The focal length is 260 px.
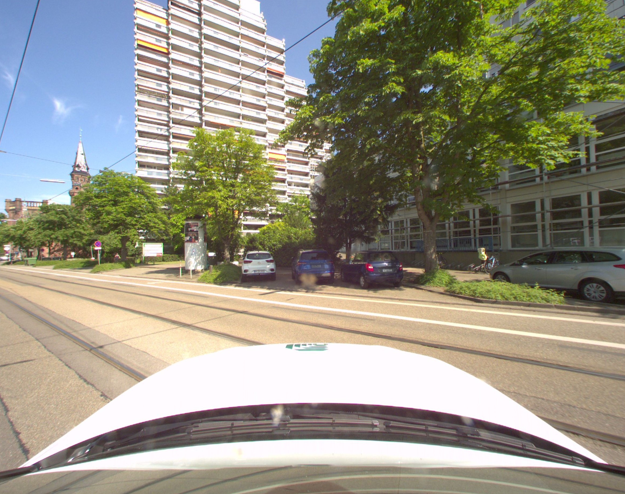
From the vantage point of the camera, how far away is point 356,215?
15.8 metres

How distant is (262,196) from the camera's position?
16.5 meters

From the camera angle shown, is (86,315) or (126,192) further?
(126,192)

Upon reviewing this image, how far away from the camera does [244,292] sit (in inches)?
387

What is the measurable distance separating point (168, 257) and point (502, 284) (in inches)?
1642

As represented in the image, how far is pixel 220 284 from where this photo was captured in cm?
1269

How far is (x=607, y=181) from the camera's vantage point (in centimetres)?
1290

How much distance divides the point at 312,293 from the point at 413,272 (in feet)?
29.0

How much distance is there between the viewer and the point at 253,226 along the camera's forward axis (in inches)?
2301

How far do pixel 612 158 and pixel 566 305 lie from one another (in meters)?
11.1

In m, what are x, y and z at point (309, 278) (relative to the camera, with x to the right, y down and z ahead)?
(-0.17, 1.35, 11.46)

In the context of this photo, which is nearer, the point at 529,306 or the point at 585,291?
the point at 529,306

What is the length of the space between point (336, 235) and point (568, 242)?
40.7ft

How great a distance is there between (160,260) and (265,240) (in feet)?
82.2

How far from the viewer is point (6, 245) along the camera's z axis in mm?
70273

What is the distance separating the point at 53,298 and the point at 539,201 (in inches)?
926

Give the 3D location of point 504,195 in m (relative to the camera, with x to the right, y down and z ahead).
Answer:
(11.99, -3.19, 16.72)

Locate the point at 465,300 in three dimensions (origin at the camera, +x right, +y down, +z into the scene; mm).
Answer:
(4324, 1510, 7572)

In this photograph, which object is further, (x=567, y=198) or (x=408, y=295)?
(x=567, y=198)

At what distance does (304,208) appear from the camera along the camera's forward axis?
2085 inches

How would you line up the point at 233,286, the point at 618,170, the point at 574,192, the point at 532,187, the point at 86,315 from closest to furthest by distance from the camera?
the point at 86,315 < the point at 233,286 < the point at 618,170 < the point at 574,192 < the point at 532,187

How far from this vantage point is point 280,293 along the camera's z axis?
9401 mm

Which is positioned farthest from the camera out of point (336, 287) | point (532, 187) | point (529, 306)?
point (532, 187)
